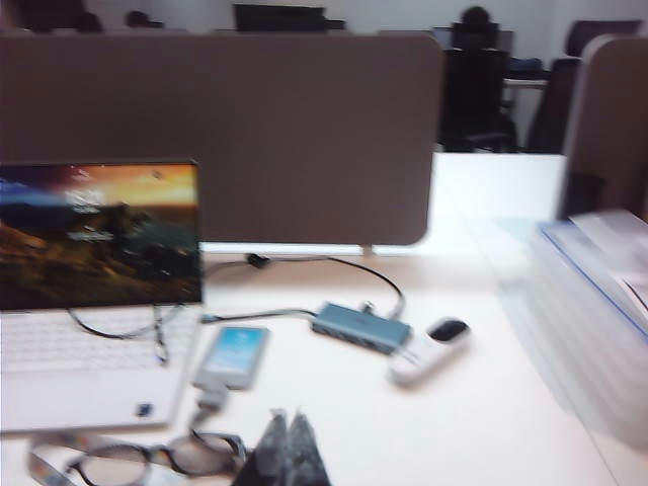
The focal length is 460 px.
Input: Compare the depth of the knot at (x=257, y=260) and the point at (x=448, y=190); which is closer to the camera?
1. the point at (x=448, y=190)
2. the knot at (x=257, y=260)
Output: 2.
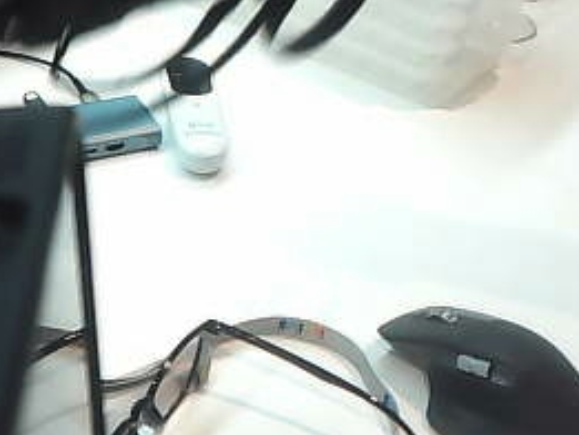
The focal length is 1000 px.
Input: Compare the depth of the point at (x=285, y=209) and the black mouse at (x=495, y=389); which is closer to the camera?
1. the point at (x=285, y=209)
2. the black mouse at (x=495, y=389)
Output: 2.
